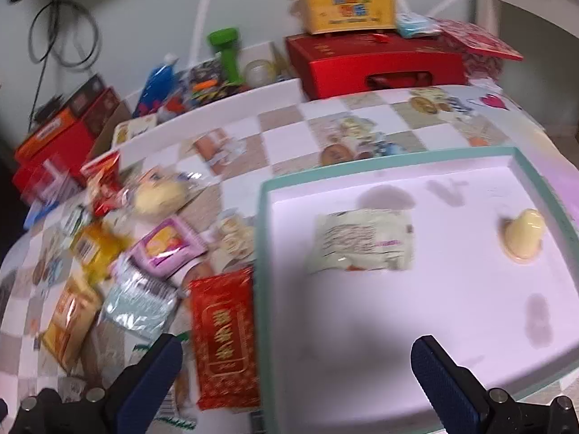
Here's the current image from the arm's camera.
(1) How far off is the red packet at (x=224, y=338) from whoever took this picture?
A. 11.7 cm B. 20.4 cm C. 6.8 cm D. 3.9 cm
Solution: B. 20.4 cm
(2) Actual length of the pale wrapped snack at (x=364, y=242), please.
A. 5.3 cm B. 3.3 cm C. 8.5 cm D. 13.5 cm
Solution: C. 8.5 cm
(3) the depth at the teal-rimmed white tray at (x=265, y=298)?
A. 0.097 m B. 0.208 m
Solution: B. 0.208 m
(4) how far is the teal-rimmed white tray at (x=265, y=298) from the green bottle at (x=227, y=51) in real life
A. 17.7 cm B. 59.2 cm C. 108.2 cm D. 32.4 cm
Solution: B. 59.2 cm
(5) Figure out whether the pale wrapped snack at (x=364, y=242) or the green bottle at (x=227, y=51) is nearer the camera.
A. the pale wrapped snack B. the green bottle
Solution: A. the pale wrapped snack
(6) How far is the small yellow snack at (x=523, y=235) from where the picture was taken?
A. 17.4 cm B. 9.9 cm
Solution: A. 17.4 cm
